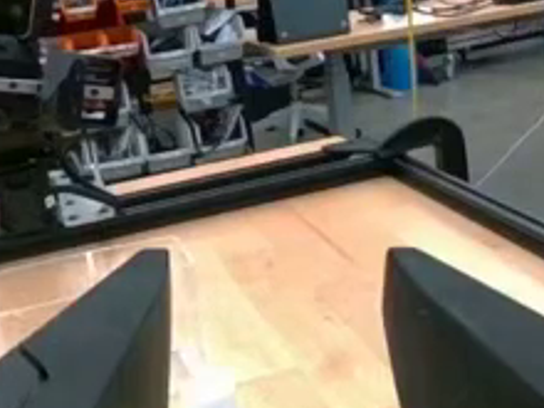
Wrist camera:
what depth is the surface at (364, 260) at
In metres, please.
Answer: 0.64 metres
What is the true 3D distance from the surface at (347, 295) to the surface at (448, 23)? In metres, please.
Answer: 1.94 metres
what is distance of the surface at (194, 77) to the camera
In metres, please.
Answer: 2.33 metres
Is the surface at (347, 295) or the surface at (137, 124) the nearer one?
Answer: The surface at (347, 295)
